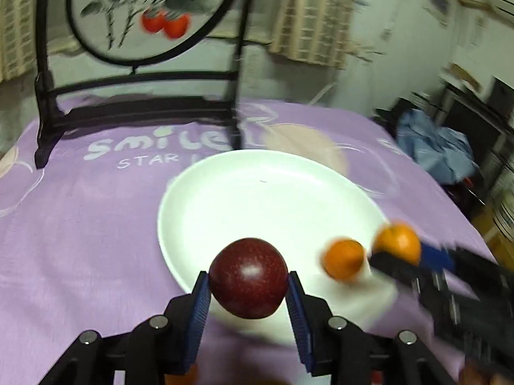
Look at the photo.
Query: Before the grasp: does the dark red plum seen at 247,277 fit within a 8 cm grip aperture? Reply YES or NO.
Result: YES
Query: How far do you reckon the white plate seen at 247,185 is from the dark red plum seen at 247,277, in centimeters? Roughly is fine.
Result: 21 cm
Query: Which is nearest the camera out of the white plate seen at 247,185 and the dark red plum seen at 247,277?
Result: The dark red plum
